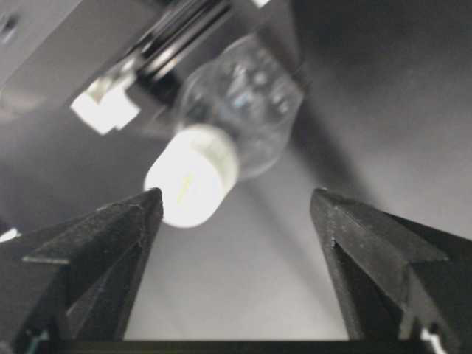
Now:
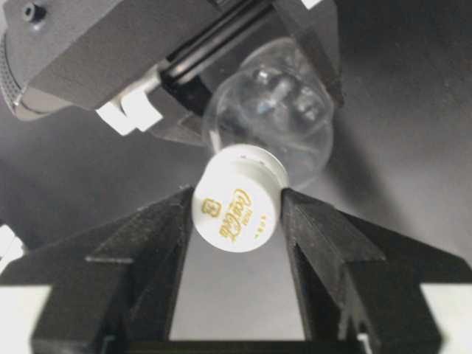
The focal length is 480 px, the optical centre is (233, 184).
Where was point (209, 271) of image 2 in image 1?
[200, 258]
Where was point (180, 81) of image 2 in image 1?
[156, 77]
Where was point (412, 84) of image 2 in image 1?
[378, 73]
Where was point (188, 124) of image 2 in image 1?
[164, 120]
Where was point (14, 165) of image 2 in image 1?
[11, 165]
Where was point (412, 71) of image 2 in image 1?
[377, 60]
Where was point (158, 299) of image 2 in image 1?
on the gripper
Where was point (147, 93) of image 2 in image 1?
[125, 89]
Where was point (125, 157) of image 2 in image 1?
[115, 153]
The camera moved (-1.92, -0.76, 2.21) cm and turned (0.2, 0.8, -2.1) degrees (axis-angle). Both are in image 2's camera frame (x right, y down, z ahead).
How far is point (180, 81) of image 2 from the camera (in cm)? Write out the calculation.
In image 1: (156, 77)
Lens distortion: small
With the camera's turn undone = (156, 77) rotated by (-0.2, -0.8, 2.1) degrees = (153, 76)
Shift in x = 153 - 180 = -27 px
Pixels from centre = 153 - 233 = -80 px
Depth = (focal length * move right - pixels from centre * move ahead) / shift = (480 * (-1.92) - (-80) * 2.21) / (-27) = (-921.6 - (-176.8)) / (-27) = -744.8 / (-27) = 27.6 cm
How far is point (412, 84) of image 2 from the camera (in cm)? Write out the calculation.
In image 1: (378, 73)
Lens distortion: small
With the camera's turn undone = (378, 73) rotated by (-0.2, -0.8, 2.1) degrees = (375, 80)
Shift in x = 375 - 412 = -37 px
Pixels from centre = 375 - 233 = 142 px
Depth = (focal length * move right - pixels from centre * move ahead) / shift = (480 * (-1.92) - 142 * 2.21) / (-37) = (-921.6 - 313.82) / (-37) = -1235.42 / (-37) = 33.4 cm
